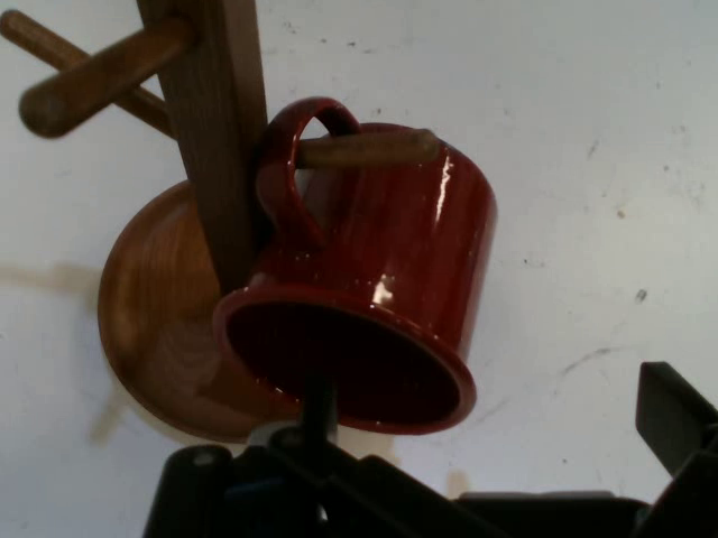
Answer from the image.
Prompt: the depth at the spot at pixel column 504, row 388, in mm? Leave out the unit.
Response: 337

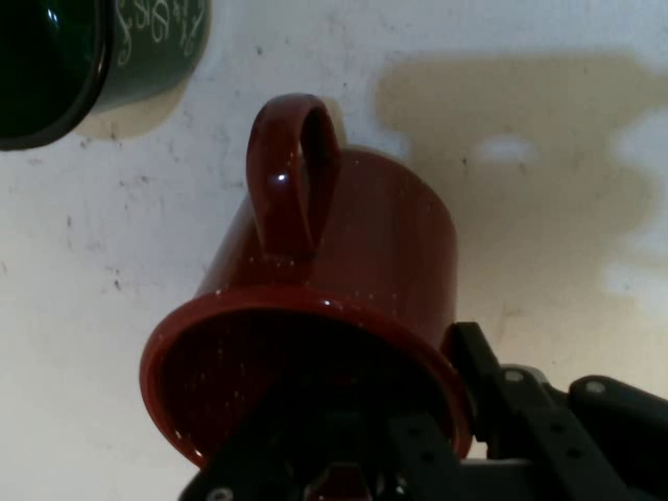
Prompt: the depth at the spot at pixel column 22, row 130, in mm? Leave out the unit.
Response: 207

